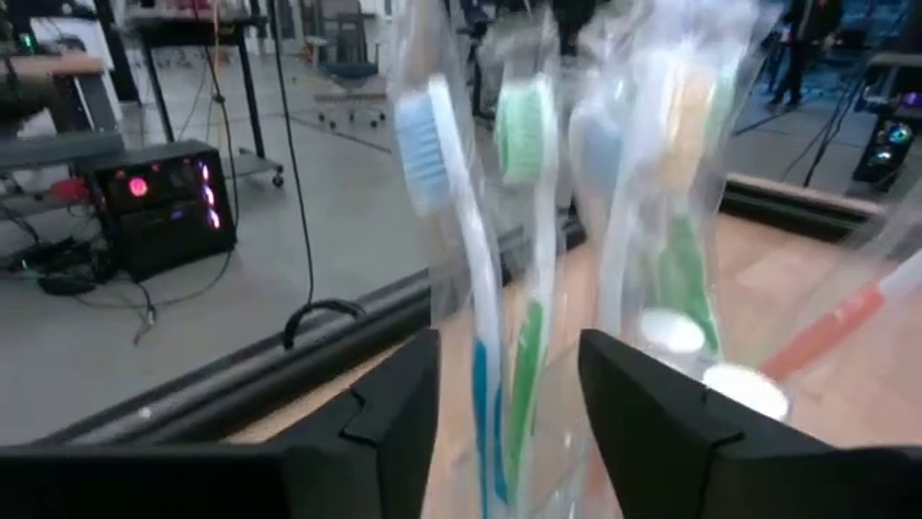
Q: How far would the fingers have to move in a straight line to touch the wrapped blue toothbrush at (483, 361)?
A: Roughly 0.9 centimetres
